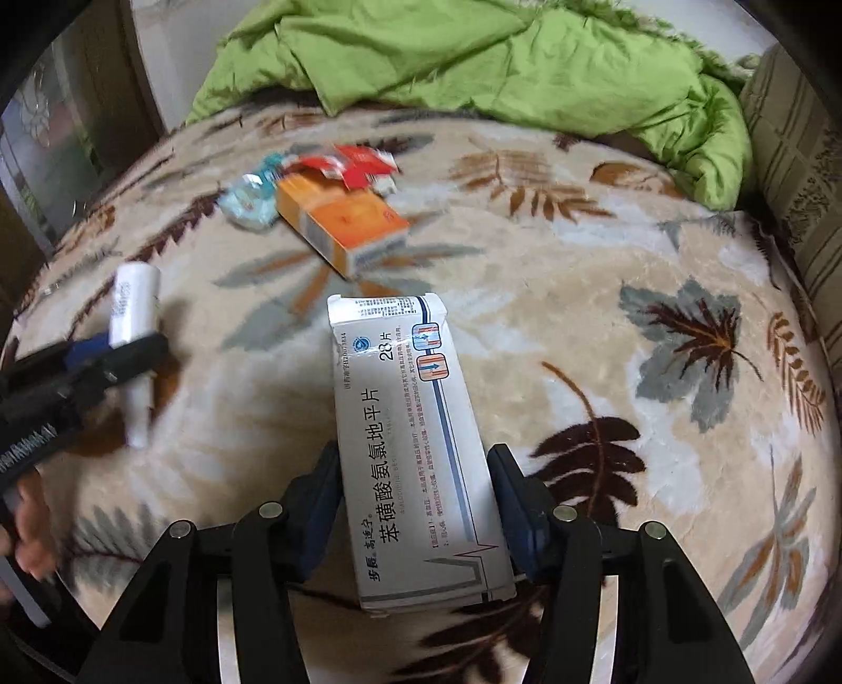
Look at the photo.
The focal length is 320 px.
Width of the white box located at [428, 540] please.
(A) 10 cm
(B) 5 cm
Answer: (B)
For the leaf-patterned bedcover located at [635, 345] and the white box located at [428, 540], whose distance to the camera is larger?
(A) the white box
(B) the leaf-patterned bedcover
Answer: (B)
